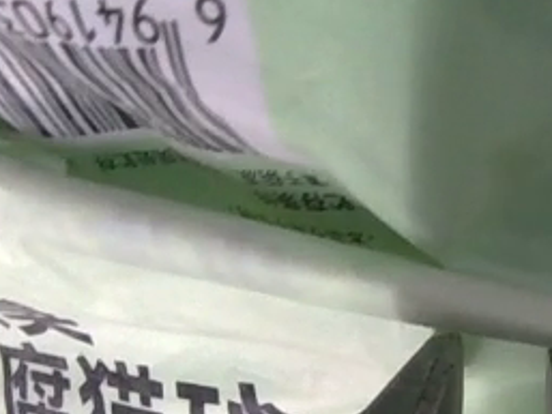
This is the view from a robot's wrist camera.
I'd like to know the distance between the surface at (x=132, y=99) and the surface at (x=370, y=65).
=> Taking depth into account, the surface at (x=132, y=99) and the surface at (x=370, y=65) are 0.036 m apart.
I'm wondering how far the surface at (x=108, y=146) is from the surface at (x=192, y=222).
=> The surface at (x=192, y=222) and the surface at (x=108, y=146) are 0.016 m apart.
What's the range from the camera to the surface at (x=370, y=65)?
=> Along the camera's viewing axis, the surface at (x=370, y=65) is 0.103 m out.
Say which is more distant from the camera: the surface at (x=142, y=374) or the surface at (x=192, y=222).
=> Ranking the surface at (x=142, y=374) and the surface at (x=192, y=222) by depth, the farther comes out as the surface at (x=142, y=374).
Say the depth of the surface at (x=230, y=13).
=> From the viewpoint of this photo, the surface at (x=230, y=13) is 0.108 m away.
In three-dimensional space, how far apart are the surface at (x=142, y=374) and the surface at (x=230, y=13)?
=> In the real scene, the surface at (x=142, y=374) and the surface at (x=230, y=13) are separated by 0.106 m, point to point.
